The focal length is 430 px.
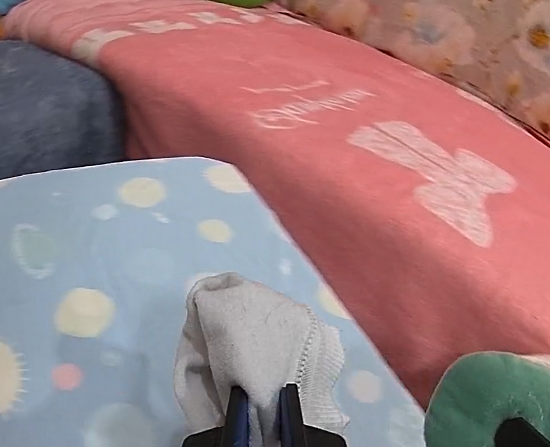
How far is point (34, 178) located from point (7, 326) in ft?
0.628

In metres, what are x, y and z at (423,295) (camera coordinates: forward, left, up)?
(0.443, -0.163, -0.075)

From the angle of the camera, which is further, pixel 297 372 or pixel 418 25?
pixel 418 25

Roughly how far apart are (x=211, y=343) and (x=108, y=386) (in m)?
0.175

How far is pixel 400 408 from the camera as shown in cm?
29.9

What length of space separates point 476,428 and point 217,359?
4.14 inches

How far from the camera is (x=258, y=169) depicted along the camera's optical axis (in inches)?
20.27

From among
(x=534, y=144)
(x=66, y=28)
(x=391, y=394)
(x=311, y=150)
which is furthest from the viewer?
(x=534, y=144)

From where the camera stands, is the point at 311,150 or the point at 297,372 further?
the point at 311,150

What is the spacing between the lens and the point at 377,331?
0.487m

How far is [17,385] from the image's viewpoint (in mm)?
231

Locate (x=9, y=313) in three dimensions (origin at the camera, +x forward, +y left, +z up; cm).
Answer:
(27.1, 19.9, -6.1)

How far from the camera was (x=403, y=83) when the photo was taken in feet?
2.744

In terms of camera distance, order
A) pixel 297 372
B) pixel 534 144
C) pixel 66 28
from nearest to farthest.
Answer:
1. pixel 297 372
2. pixel 66 28
3. pixel 534 144

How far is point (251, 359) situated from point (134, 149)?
661mm

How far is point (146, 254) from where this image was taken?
356 mm

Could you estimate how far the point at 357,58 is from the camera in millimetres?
893

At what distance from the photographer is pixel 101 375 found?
25.8 cm

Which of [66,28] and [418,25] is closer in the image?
[66,28]

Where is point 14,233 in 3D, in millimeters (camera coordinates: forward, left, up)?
(332, 231, -1)

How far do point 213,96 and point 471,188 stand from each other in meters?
0.367

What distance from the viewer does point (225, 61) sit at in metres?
0.655

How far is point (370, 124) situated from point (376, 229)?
206 millimetres
